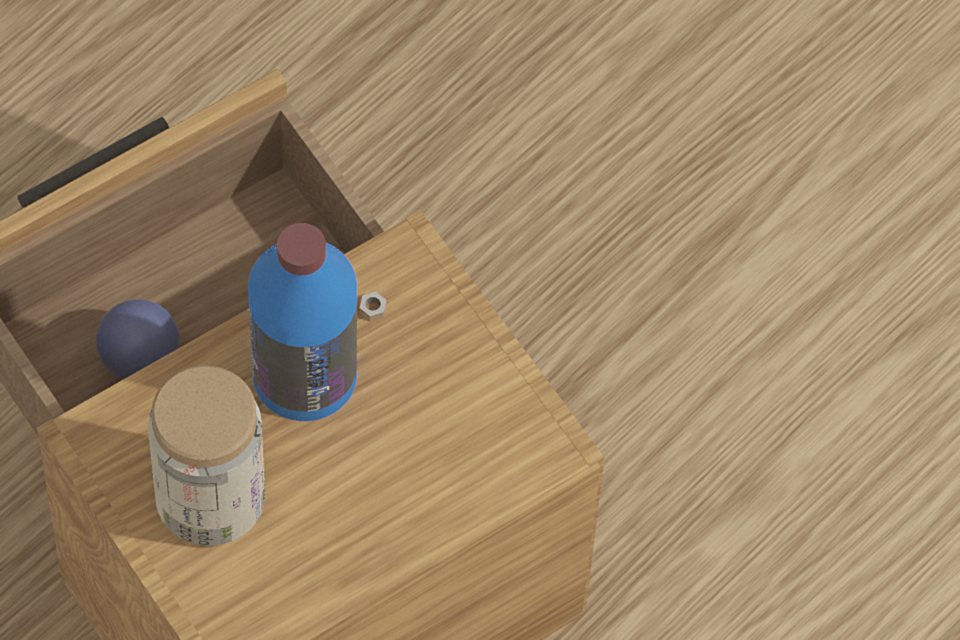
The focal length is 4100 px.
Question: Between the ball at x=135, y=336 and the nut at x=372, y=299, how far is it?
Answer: 0.17 metres.

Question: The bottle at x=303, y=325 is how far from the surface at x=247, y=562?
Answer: 0.17 metres.

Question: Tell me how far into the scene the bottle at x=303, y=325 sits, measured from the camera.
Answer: 2.55 metres.

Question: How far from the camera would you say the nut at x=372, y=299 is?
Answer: 2.70 metres.

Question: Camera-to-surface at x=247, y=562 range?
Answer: 2.62 metres.

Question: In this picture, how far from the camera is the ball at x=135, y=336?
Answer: 2.76 metres.

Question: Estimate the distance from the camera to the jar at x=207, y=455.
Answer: 2.51 metres.

